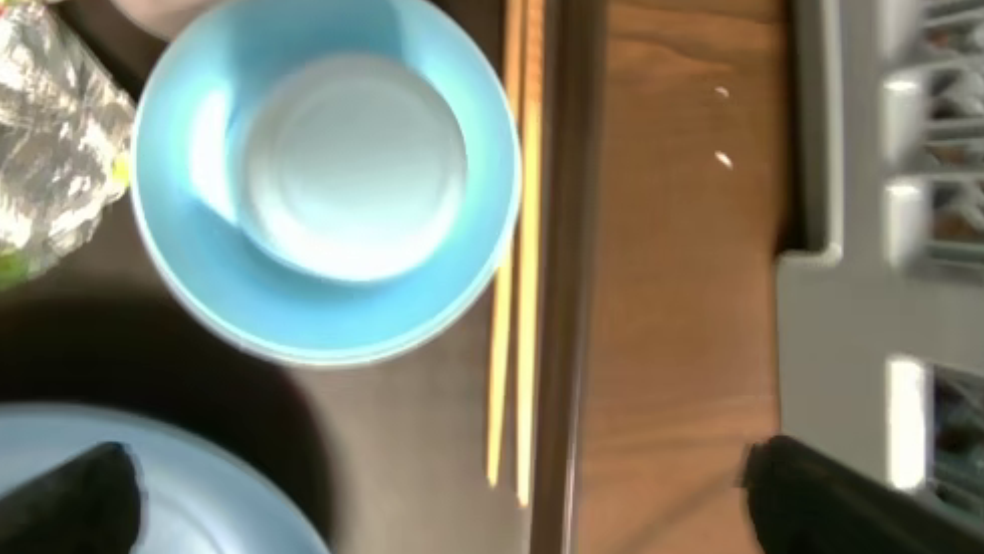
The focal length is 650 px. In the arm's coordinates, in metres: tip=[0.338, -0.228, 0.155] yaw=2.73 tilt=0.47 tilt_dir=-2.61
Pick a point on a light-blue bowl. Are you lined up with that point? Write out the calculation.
Light-blue bowl: pixel (302, 320)
Going straight down, the gripper lands at: (323, 313)
Offset right in the image: about -0.007 m
Offset up in the image: about -0.002 m
Image right, in the arm's axes = (cos(yaw), sin(yaw)) = (cos(2.73), sin(2.73)) = (-0.916, 0.400)
Image up, in the arm's axes = (-sin(yaw), cos(yaw)) = (-0.400, -0.916)
Move = offset right * image right + offset up * image up = -0.007 * (-0.916, 0.400) + (-0.002) * (-0.400, -0.916) = (0.007, -0.001) m
Goal = tip + move = (0.338, -0.228) + (0.007, -0.001) = (0.345, -0.229) m
Length of the move = sqrt(0.007^2 + (-0.001)^2) = 0.007 m
Lined up (within 0.02 m)? 0.007 < 0.02, so yes
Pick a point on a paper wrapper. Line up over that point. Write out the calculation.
Paper wrapper: pixel (13, 115)
Going straight down, the gripper lands at: (323, 313)
Offset right in the image: about -0.097 m
Offset up in the image: about 0.064 m
Image right, in the arm's axes = (cos(yaw), sin(yaw)) = (cos(2.73), sin(2.73)) = (-0.916, 0.400)
Image up, in the arm's axes = (-sin(yaw), cos(yaw)) = (-0.400, -0.916)
Move = offset right * image right + offset up * image up = -0.097 * (-0.916, 0.400) + 0.064 * (-0.400, -0.916) = (0.063, -0.097) m
Goal = tip + move = (0.338, -0.228) + (0.063, -0.097) = (0.401, -0.325) m
Length of the move = sqrt(0.063^2 + (-0.097)^2) = 0.116 m
Lined up before moving (within 0.02 m)? 0.116 >= 0.02, so no
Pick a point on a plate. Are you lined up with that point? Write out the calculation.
Plate: pixel (229, 550)
Going straight down, the gripper lands at: (323, 313)
Offset right in the image: about -0.032 m
Offset up in the image: about -0.096 m
Image right, in the arm's axes = (cos(yaw), sin(yaw)) = (cos(2.73), sin(2.73)) = (-0.916, 0.400)
Image up, in the arm's axes = (-sin(yaw), cos(yaw)) = (-0.400, -0.916)
Move = offset right * image right + offset up * image up = -0.032 * (-0.916, 0.400) + (-0.096) * (-0.400, -0.916) = (0.068, 0.075) m
Goal = tip + move = (0.338, -0.228) + (0.068, 0.075) = (0.406, -0.153) m
Length of the move = sqrt(0.068^2 + 0.075^2) = 0.101 m
Lined up (within 0.02 m)? 0.101 >= 0.02, so no
